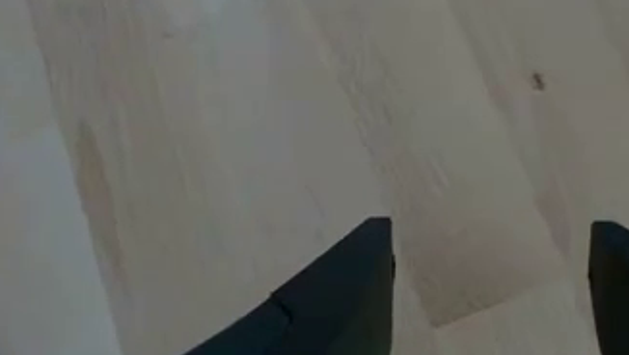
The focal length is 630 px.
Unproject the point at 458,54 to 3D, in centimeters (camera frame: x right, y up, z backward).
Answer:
(4.7, 4.0, -19.9)

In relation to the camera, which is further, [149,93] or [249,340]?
[149,93]

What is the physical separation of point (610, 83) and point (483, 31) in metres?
0.04

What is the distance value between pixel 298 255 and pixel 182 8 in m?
0.09

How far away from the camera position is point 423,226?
191 mm

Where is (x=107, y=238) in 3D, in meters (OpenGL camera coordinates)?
(-0.062, -0.018, -0.206)

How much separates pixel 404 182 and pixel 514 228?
37 millimetres

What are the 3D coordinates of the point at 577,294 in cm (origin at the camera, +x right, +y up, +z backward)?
(7.9, -3.5, -18.0)

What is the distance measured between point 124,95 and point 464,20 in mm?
112

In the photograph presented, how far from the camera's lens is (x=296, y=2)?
210mm

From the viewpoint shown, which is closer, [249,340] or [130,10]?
[249,340]

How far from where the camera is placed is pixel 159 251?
0.20 meters

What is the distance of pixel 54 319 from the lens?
0.669 feet

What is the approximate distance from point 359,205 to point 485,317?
0.167 feet

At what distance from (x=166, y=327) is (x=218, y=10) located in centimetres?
10.1

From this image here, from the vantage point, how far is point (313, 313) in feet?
0.24

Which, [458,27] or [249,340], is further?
[458,27]

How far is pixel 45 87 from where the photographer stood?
0.21 m

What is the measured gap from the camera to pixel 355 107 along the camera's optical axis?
0.20m

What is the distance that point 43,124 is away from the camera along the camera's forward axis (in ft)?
0.70

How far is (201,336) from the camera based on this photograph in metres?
0.20
